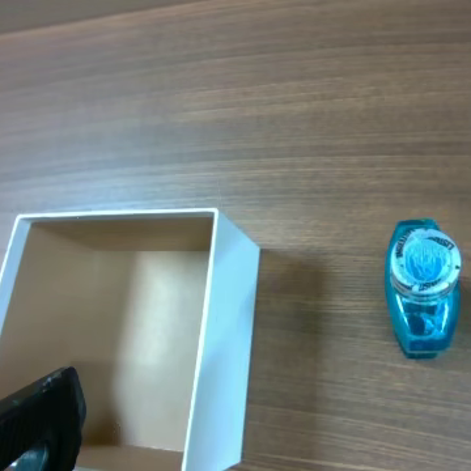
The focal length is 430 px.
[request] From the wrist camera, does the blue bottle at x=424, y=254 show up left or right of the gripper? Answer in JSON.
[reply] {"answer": "right"}
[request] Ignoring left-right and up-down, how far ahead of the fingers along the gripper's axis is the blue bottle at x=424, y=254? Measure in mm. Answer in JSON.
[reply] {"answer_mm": 102}
